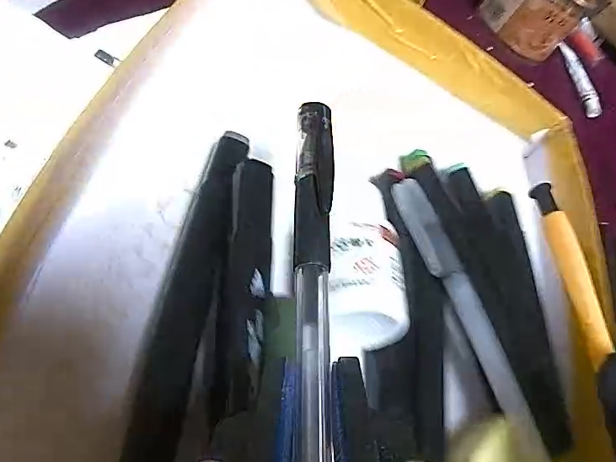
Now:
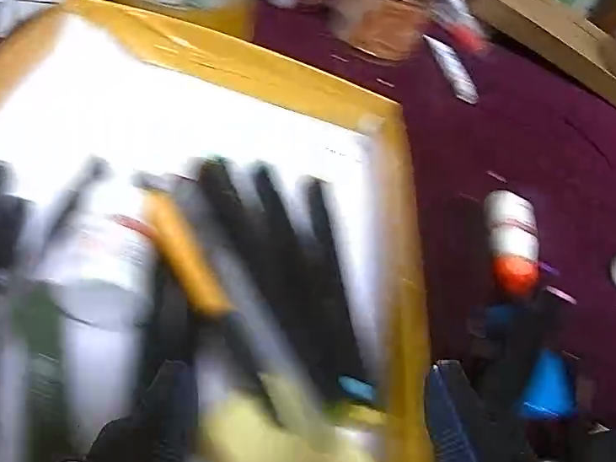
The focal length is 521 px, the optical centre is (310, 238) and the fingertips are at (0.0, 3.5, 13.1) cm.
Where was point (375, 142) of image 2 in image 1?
[542, 155]
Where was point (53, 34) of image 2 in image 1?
out of view
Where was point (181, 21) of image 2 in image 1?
out of view
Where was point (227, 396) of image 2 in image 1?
[473, 433]
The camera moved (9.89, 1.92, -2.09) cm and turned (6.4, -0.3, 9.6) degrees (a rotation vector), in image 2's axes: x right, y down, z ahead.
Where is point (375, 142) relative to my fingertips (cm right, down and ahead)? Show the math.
Match in image 1: (542, 155)
Lens distortion: too large to triangulate
Depth by eye ≈ 33.6 cm
Right of the camera ≈ 4.3 cm
Down from the camera ≈ -6.3 cm
Offset = (right, down, depth) − fingertips = (4.3, -6.3, 33.6) − (0.0, 3.5, 13.1) = (4.3, -9.8, 20.5) cm
If I closed now, would that point be between the fingertips? no
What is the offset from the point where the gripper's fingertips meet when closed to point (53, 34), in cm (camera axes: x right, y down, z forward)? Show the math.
Match in image 1: out of view, so can't triangulate
Depth by eye ≈ 27.7 cm
Right of the camera ≈ -15.9 cm
Down from the camera ≈ -12.6 cm
Offset = (right, down, depth) − fingertips = (-15.9, -12.6, 27.7) − (0.0, 3.5, 13.1) = (-15.9, -16.1, 14.6) cm
If I closed now, would that point be between the fingertips? no
